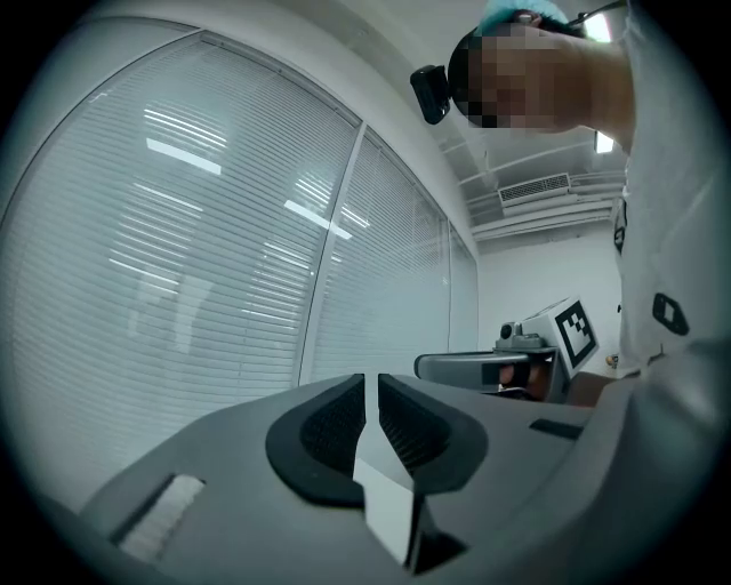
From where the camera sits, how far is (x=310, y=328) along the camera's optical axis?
0.473m

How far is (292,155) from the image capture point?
19.80 inches

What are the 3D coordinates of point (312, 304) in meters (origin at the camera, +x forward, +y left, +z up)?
(0.486, 0.154, -0.035)

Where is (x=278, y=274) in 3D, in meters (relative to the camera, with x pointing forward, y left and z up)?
(0.466, 0.253, 0.051)

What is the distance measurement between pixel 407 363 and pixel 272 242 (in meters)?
0.786

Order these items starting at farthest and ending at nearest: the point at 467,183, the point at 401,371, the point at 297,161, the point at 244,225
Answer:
1. the point at 467,183
2. the point at 401,371
3. the point at 297,161
4. the point at 244,225

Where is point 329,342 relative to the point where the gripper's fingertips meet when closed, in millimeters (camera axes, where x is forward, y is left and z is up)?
(440, 127, -111)

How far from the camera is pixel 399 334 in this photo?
797 millimetres

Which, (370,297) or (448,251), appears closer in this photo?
(370,297)

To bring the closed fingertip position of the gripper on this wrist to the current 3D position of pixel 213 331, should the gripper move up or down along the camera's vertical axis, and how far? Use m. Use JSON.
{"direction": "down", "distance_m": 0.043}

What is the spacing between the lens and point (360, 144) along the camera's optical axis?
69.9 centimetres

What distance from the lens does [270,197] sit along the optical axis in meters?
0.452

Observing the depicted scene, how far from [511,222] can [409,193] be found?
1.662 metres

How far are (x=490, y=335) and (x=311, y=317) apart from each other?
7.107 ft

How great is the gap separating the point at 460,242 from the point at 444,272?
70.3cm

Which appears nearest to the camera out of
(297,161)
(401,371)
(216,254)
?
(216,254)

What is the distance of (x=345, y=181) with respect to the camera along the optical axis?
0.615m

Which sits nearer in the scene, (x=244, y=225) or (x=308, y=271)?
(x=244, y=225)

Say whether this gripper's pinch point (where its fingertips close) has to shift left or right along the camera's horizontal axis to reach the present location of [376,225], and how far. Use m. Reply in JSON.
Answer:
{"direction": "right", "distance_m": 0.042}

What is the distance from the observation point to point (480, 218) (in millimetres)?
2218

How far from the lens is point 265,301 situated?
435 millimetres

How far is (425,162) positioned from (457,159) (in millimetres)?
1039

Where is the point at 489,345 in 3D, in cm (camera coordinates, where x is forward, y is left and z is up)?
(175.9, -148.0, -63.9)

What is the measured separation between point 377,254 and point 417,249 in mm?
368

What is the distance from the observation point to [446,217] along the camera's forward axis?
1.398 metres

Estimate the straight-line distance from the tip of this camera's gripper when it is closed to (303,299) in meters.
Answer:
0.452

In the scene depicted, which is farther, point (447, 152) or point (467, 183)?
point (467, 183)
